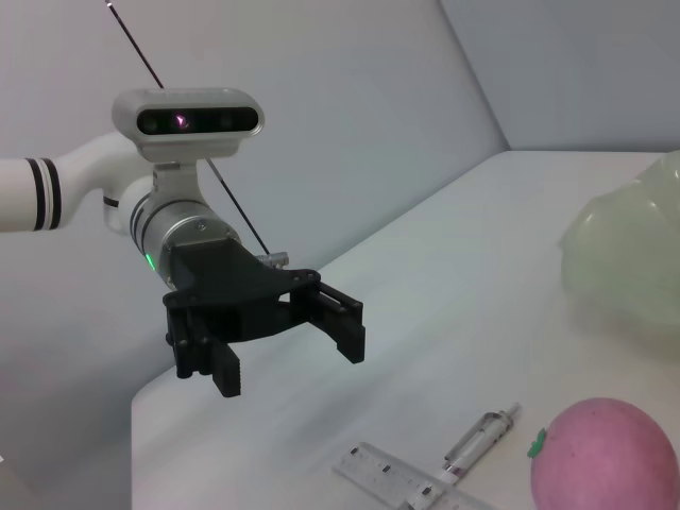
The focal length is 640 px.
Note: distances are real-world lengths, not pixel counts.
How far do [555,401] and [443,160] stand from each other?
534 mm

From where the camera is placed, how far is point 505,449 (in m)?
0.384

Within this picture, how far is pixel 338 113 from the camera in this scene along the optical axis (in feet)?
2.705

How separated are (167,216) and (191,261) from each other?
54 mm

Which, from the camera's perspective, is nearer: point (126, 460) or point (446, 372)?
point (446, 372)

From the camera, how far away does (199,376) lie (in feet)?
2.404

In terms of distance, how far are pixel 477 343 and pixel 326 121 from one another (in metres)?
0.423

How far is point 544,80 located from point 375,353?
0.394 m

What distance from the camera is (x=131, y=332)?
2.569ft

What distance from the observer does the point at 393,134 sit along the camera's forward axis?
33.63 inches

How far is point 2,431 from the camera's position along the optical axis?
0.751 m

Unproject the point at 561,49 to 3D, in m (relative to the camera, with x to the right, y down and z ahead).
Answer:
(0.228, -0.221, 0.690)

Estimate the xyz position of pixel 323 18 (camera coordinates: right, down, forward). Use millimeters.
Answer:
(-29, -293, 796)

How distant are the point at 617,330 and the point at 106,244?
1.862ft

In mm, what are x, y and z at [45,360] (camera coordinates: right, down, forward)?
(-350, 120, 753)

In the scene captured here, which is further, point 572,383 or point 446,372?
point 446,372

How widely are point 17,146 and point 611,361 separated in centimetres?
63.0

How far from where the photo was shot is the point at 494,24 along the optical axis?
2.504ft

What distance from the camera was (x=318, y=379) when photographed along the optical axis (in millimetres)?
579

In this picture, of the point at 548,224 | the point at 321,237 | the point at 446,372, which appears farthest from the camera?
the point at 321,237

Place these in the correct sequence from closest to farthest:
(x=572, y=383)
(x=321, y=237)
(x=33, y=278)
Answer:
(x=572, y=383)
(x=33, y=278)
(x=321, y=237)

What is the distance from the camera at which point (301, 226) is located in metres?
0.845

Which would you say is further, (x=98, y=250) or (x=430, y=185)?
(x=430, y=185)
